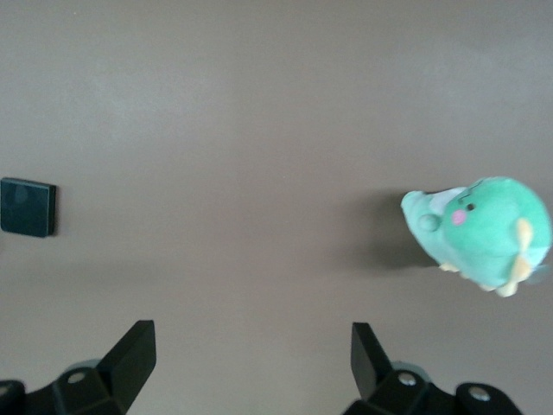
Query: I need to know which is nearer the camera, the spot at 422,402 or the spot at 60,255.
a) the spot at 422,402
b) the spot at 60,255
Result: a
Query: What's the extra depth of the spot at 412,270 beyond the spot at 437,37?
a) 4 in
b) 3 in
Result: b
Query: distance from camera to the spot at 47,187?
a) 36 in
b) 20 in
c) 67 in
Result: b
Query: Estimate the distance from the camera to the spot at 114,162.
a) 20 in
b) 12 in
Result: a
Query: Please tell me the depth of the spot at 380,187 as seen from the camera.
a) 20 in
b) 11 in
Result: a
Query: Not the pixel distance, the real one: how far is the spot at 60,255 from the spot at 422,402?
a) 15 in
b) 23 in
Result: b
